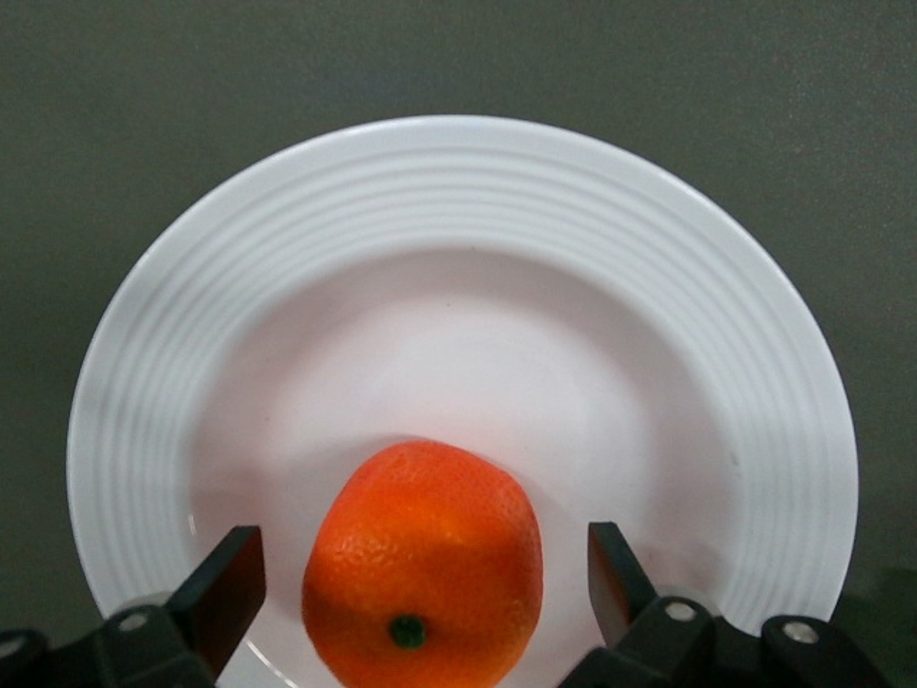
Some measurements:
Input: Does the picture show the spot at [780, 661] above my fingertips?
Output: no
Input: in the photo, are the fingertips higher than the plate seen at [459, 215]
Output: no
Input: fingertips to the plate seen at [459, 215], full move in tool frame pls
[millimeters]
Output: 9 right, then 98 up, then 17 back
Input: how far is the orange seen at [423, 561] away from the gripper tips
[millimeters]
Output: 36
